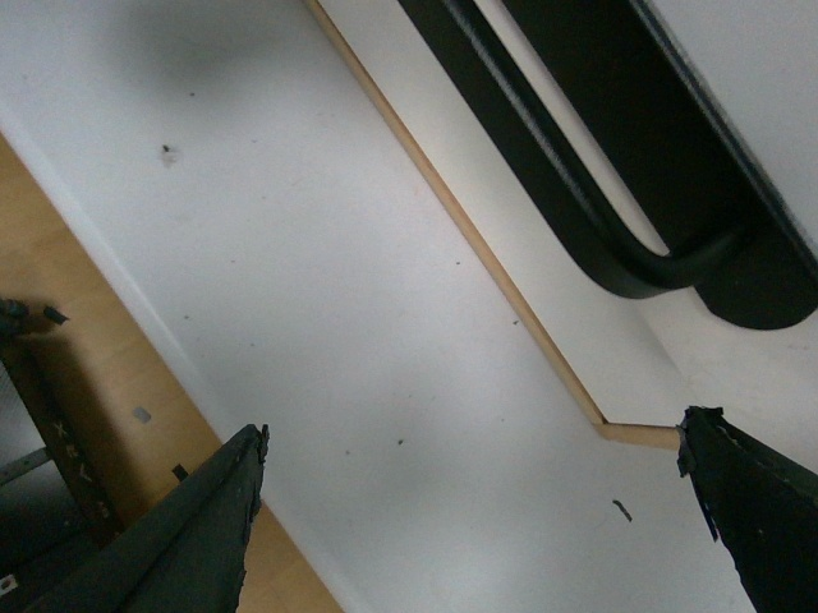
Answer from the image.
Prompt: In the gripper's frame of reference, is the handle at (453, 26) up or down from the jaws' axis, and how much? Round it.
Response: 7 centimetres up

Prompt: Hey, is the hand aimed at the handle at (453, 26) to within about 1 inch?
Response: no

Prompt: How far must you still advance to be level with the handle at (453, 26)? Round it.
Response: 6 centimetres

